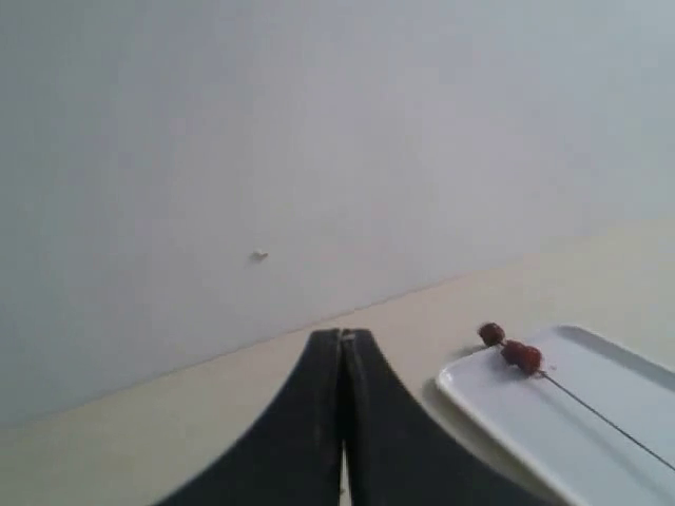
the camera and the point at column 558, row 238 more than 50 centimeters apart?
Yes
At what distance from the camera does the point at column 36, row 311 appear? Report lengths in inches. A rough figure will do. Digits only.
24
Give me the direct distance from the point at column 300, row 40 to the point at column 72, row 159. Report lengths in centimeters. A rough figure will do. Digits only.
29
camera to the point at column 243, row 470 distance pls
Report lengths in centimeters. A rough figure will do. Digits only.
7
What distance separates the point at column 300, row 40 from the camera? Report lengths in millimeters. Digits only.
631
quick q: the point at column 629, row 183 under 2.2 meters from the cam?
Yes
